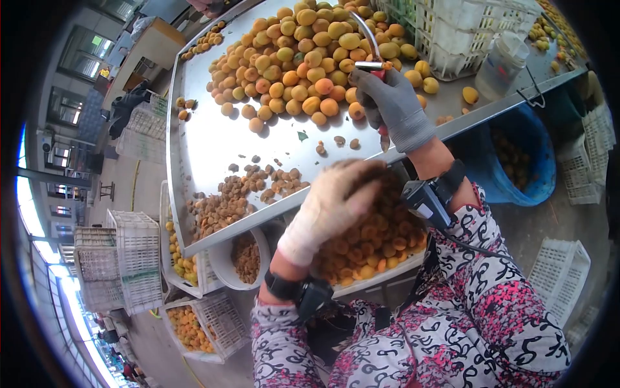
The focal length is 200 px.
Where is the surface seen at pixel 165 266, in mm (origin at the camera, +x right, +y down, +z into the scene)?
(-791, 367, 727)

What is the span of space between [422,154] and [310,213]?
154 mm

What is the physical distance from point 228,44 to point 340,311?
1.04 meters

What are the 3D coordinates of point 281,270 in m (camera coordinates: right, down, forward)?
(-0.052, 0.101, 0.249)

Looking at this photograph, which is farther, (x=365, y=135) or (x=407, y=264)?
(x=407, y=264)

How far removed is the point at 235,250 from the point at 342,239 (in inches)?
19.25

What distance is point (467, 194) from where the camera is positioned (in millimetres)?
196

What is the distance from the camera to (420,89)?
368 millimetres

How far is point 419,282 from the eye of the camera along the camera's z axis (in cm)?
33.3

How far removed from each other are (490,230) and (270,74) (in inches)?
20.95

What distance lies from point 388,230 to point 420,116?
0.35 meters

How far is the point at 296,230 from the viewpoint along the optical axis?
242mm

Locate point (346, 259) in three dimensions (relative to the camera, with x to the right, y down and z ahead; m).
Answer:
(0.072, 0.177, 0.523)

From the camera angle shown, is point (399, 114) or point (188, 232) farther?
point (188, 232)

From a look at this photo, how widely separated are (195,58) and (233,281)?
1.04 m

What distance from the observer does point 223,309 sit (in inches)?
31.71

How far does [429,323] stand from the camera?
0.22 metres

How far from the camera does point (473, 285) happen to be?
0.18m

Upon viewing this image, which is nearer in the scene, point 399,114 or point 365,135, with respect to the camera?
point 399,114

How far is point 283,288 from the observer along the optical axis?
252mm

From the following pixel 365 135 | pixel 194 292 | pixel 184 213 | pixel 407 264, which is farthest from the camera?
pixel 194 292

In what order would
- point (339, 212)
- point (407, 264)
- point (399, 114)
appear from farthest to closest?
1. point (407, 264)
2. point (339, 212)
3. point (399, 114)

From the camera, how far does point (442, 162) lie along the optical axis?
0.638 ft
